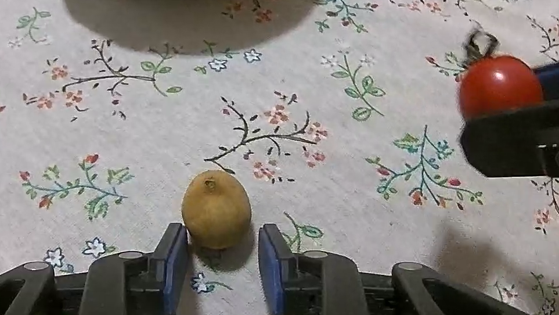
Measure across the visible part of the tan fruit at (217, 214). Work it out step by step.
Actual span ≈ 3.0 cm
Endpoints: (199, 173), (233, 247)
Span in the image = √((233 - 199)² + (247 - 173)²) = 81 px
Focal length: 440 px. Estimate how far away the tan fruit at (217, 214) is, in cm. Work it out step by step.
Distance from the camera = focal length · actual span / span in the image = 440 · 3.0 / 81 = 16.3 cm
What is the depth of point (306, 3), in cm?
24.3
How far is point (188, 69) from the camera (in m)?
0.220
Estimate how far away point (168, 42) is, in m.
0.231
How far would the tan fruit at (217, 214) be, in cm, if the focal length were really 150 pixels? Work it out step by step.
Distance from the camera = focal length · actual span / span in the image = 150 · 3.0 / 81 = 5.6 cm
